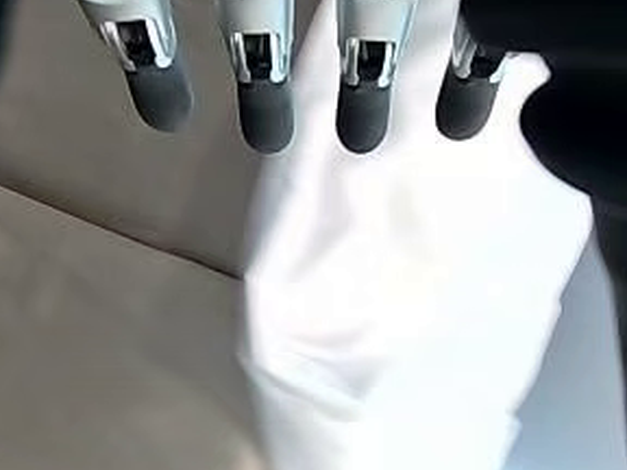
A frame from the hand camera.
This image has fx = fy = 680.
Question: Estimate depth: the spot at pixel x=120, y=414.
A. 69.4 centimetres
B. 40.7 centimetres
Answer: B. 40.7 centimetres

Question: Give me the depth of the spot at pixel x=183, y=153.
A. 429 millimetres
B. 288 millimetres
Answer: A. 429 millimetres

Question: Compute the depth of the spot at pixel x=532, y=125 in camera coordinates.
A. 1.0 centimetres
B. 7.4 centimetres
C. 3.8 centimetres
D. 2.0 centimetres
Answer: B. 7.4 centimetres

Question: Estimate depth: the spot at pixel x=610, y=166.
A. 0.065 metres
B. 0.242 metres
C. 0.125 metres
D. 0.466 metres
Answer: A. 0.065 metres

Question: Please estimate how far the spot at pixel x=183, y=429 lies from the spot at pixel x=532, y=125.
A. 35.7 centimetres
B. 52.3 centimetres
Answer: A. 35.7 centimetres

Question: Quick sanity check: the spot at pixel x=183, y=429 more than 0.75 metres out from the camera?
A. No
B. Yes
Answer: A. No

